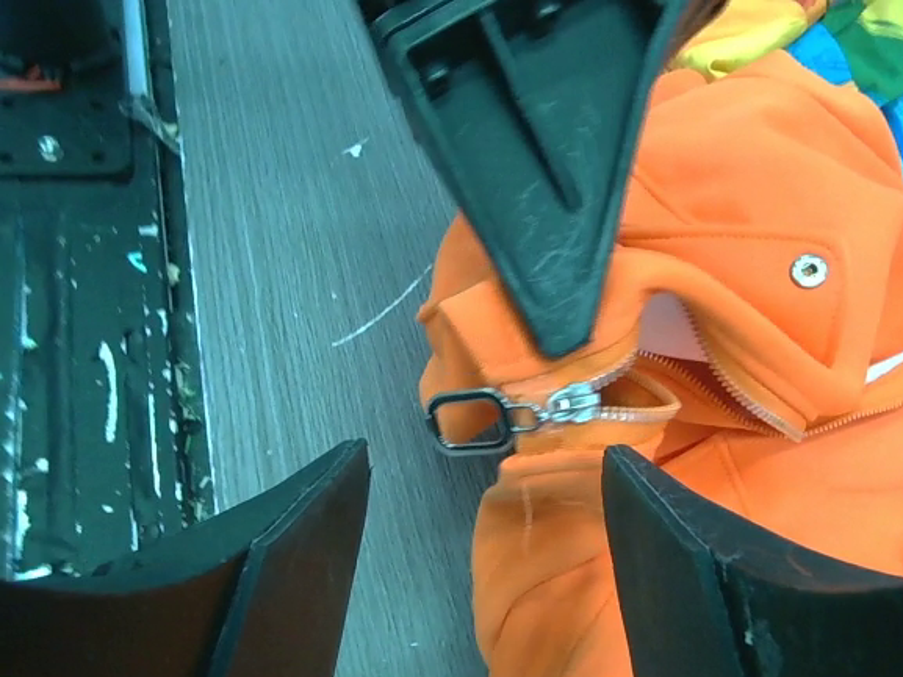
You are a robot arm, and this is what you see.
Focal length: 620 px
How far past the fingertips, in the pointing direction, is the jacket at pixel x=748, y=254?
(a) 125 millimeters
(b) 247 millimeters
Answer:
a
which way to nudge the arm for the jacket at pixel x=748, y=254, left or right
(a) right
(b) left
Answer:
a
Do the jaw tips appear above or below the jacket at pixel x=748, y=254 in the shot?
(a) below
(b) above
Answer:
a
